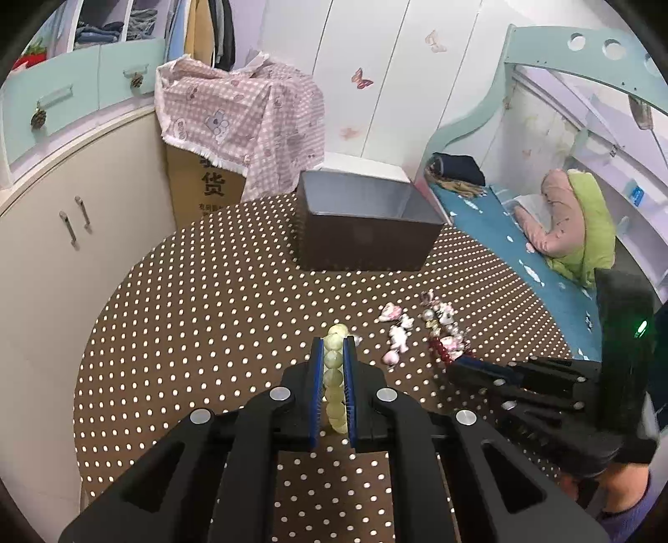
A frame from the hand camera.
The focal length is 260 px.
Input: Depth estimate for the spot at (195,422), please. (in m) A rough figure will do.
Output: Close to 0.06 m.
Input: Tell which is farther away: the spot at (508,428) or the spot at (555,247).
Output: That's the spot at (555,247).
Input: Say which is more distant from the camera: the spot at (431,370) or the spot at (266,146).
Output: My answer is the spot at (266,146).
Input: How far into the scene is the spot at (398,257), counting from the camera in m? A rough figure will do.
Output: 0.27 m or so.
Input: please estimate depth for the spot at (480,396)
(in m) A rough figure will do.
Output: 0.19 m from the camera.
Input: Give an estimate of the distance between the spot at (555,247) and the spot at (195,422). (in m) A rough figure will do.
Output: Around 1.52 m.
